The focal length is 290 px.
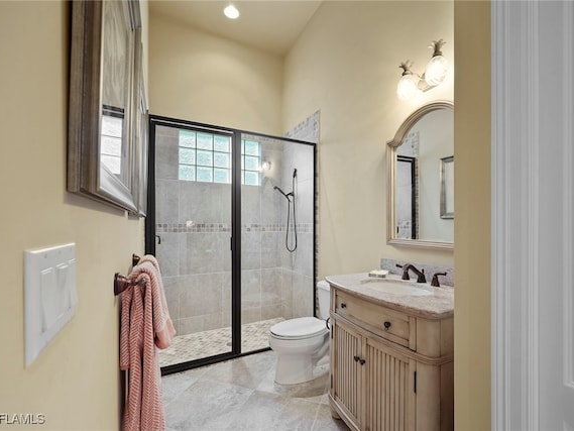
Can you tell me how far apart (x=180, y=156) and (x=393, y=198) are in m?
1.94

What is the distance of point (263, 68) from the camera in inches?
137

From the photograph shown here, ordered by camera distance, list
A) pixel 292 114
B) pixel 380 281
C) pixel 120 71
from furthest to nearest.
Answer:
1. pixel 292 114
2. pixel 380 281
3. pixel 120 71

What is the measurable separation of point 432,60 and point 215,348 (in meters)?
2.76

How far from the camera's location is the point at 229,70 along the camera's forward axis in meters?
3.27

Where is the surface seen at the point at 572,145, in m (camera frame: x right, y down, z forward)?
(0.65, -0.16, 0.63)

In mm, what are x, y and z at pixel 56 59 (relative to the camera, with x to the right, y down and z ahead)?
(-308, -210, 398)

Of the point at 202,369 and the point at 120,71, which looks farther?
the point at 202,369

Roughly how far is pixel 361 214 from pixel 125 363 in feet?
5.85

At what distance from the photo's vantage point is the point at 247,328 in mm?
2808

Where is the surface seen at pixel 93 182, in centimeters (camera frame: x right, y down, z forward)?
(-31, -5, 47)

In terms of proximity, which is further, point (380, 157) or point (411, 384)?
point (380, 157)

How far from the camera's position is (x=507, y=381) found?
0.67m

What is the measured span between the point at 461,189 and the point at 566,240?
9.8 inches

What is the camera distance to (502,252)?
67 cm

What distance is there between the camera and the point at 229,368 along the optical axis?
2.39 m

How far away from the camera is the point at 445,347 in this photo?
115cm

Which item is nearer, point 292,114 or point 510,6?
point 510,6

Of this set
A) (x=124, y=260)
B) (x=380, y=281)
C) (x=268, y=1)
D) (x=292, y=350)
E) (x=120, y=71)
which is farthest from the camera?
(x=268, y=1)

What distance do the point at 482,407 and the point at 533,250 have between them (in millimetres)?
427

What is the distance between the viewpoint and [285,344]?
6.77 feet

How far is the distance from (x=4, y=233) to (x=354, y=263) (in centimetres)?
221

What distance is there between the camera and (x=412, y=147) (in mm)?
1833
